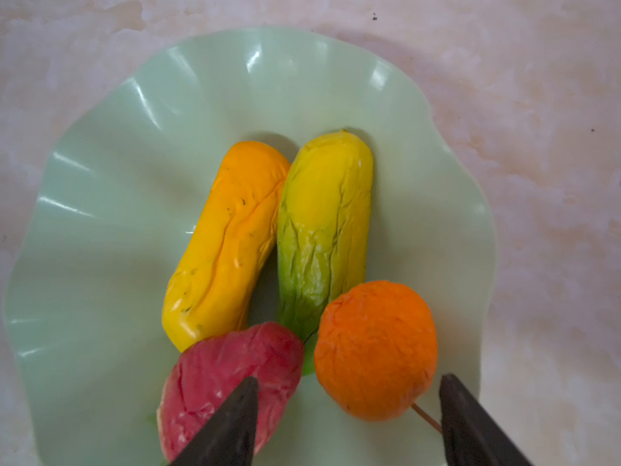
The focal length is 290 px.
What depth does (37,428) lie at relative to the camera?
0.487ft

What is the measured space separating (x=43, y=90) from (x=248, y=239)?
0.24 meters

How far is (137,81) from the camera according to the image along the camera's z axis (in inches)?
6.39

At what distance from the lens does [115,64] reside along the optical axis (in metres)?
0.25

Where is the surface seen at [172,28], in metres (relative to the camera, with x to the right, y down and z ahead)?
(-0.108, -0.153, 0.242)

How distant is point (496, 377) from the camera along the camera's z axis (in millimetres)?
153

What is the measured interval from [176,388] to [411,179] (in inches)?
5.19

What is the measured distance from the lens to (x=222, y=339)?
5.17 inches

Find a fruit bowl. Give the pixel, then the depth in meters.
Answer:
(250, 61), 0.154 meters

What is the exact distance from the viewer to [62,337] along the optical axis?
16.5 cm

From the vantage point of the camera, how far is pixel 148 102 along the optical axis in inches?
6.58

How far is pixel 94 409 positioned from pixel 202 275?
0.08 metres

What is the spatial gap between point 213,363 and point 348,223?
0.259 ft

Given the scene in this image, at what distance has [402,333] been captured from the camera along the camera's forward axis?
9.9cm

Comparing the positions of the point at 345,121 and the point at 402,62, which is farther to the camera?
the point at 402,62

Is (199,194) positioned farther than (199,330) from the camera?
Yes

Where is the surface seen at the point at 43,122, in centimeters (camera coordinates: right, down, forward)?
(-21.2, -8.4, 26.0)
